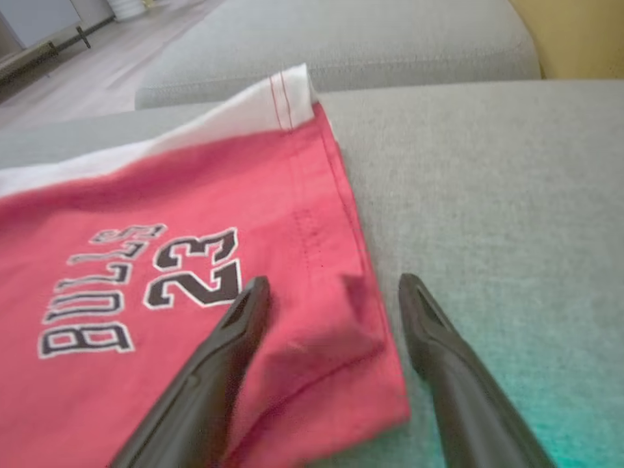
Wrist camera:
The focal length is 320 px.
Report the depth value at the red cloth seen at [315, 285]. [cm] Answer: 9.7
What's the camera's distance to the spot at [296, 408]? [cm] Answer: 7.7
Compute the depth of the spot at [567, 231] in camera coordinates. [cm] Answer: 10.7
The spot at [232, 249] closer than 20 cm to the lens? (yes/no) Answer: yes
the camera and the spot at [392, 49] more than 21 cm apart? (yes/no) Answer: yes
